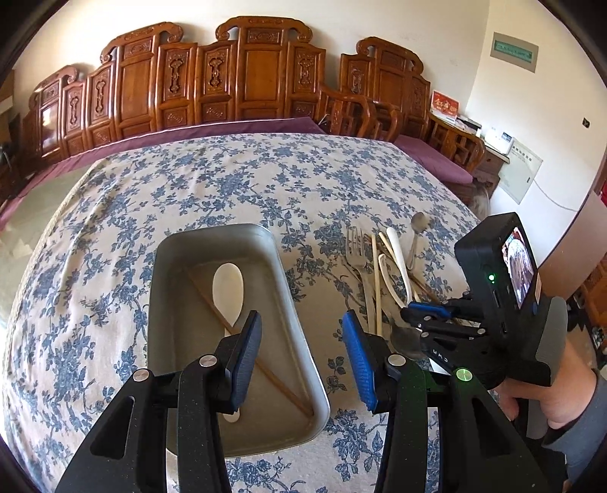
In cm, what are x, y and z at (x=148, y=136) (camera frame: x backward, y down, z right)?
(-86.6, -61.1, -78.0)

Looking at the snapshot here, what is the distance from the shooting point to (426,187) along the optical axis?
0.513m

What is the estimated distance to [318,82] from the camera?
3.391 feet

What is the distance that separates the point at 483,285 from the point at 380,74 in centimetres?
154.4

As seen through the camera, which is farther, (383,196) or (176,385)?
(383,196)

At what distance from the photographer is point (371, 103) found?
69.1 centimetres

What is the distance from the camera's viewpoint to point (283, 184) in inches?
16.03

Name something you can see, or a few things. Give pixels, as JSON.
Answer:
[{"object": "metal tray", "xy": [299, 322]}]

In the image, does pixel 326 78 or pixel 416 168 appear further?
pixel 326 78

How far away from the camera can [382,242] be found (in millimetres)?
335

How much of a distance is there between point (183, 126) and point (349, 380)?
1314 mm

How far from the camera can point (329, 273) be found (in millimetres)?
281

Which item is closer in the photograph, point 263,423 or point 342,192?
point 263,423

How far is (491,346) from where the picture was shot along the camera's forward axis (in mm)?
113

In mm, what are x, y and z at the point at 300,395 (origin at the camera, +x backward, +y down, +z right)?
(-181, 121, -3)

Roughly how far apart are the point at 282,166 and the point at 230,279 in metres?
0.314

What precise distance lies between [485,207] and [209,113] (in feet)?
6.551

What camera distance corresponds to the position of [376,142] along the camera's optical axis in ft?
2.270
